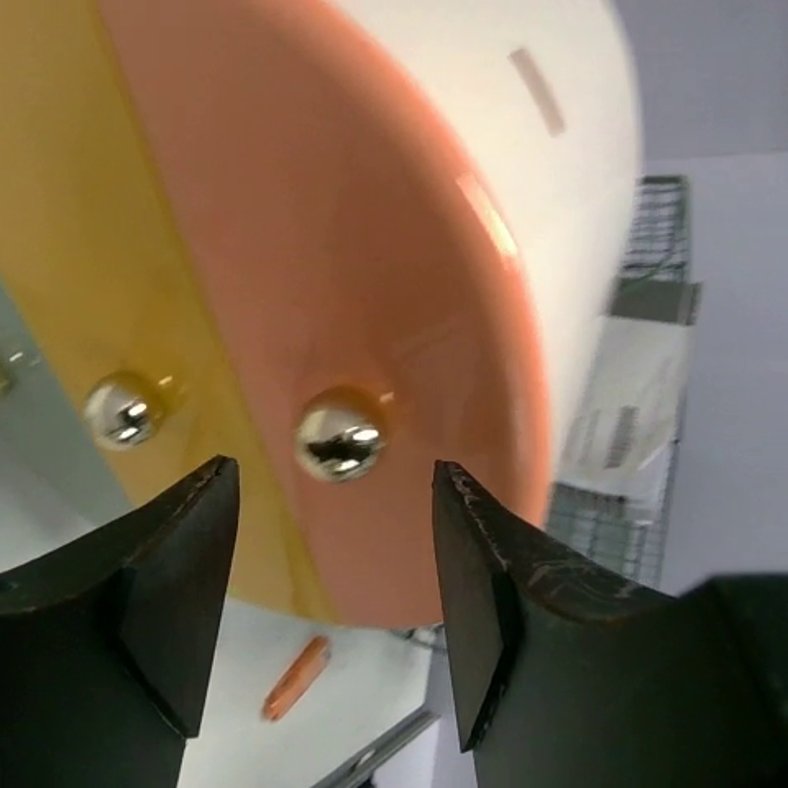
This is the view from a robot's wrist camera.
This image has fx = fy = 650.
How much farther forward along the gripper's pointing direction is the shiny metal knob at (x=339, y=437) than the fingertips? approx. 8mm
